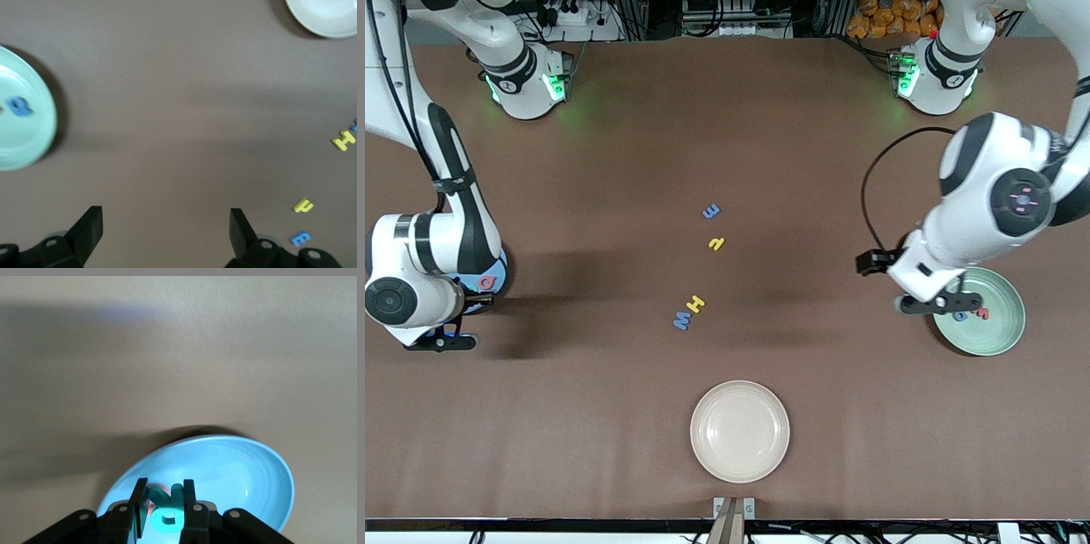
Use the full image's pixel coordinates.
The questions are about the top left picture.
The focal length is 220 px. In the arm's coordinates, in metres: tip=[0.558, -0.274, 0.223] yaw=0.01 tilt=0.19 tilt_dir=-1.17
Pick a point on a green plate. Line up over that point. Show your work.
Green plate: pixel (25, 139)
Where the gripper would land: (164, 138)
Gap right in the image ≈ -0.232 m
Gap up in the image ≈ 0.009 m
Image right, in the arm's axes = (cos(yaw), sin(yaw)) = (cos(0.01), sin(0.01)) = (1.000, 0.010)
Image up, in the arm's axes = (-sin(yaw), cos(yaw)) = (-0.010, 1.000)
Move = gap right * image right + gap up * image up = -0.232 * (1.000, 0.010) + 0.009 * (-0.010, 1.000) = (-0.232, 0.007) m
Target = tip + move = (0.558, -0.274) + (-0.232, 0.007) = (0.326, -0.267) m
Distance to move = sqrt((-0.232)^2 + 0.007^2) = 0.232 m
Lined up before the move (within 0.02 m)? 0.232 >= 0.02, so no
